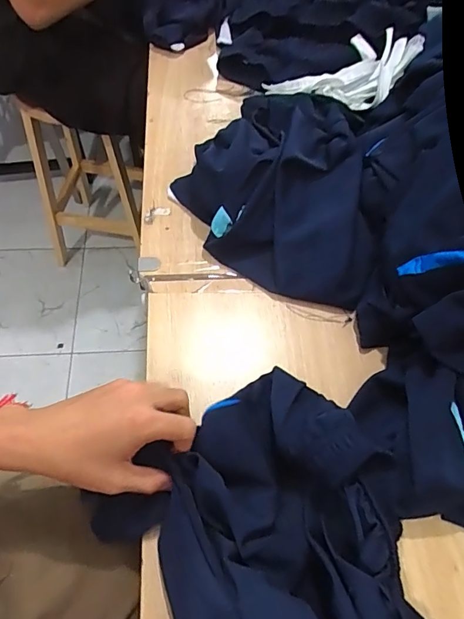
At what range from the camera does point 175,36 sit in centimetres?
84.2

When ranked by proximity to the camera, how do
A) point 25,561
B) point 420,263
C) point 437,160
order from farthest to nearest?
1. point 437,160
2. point 420,263
3. point 25,561

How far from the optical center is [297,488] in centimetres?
42.6

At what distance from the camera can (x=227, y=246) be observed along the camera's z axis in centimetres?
56.3

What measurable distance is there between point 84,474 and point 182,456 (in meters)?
0.090

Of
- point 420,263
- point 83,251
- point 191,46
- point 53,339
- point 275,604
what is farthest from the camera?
point 83,251

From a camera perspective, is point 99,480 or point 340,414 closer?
point 99,480

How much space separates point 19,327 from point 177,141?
1.033 meters

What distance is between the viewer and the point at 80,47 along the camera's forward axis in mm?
876

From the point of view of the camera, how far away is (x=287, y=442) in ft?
1.363

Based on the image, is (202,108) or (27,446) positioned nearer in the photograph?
(27,446)

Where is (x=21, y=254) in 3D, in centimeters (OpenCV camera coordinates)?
(-76.6, -20.2, 162.1)

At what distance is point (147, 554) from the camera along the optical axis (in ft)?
1.348

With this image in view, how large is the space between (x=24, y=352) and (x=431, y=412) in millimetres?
1289

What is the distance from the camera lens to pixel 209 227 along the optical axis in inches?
23.44

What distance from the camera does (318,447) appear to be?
0.402m

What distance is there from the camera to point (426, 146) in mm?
540

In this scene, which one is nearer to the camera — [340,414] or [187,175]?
[340,414]

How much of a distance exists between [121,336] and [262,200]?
3.233 ft

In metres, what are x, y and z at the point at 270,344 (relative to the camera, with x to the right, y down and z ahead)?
(0.045, 0.041, 0.525)

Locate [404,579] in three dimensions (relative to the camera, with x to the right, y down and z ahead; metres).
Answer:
(0.161, 0.251, 0.414)

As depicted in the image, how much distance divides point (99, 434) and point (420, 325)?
1.038ft

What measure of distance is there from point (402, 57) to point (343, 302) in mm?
419
